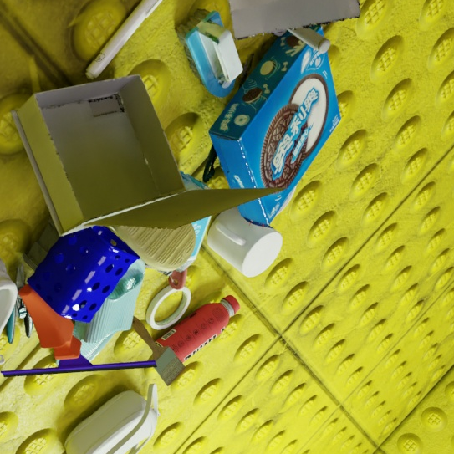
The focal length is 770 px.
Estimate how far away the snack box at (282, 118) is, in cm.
114.6
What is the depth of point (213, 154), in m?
1.142
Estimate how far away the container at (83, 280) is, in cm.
100.9
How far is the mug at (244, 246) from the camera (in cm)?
129.5
